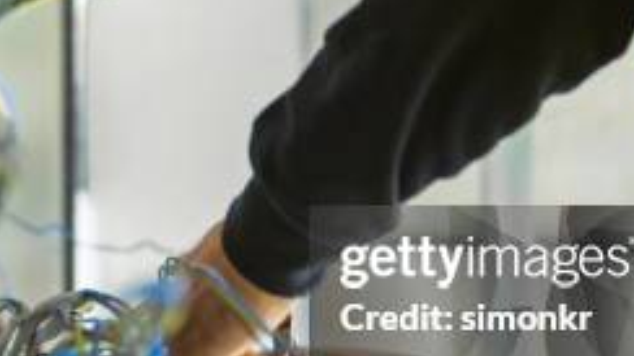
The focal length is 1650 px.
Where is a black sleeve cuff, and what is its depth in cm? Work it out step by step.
Position in the image: (268, 245)
Edges: (235, 198), (305, 292)
Size in the image = sqrt((305 - 235)^2 + (292 - 198)^2) = 117 px
Real size: about 9.2 cm
Depth = focal length * real size / size in the image = 1650 * 9.2 / 117 = 129.7 cm
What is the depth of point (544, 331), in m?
1.474
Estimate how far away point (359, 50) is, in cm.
122.7
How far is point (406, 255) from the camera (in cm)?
140.1
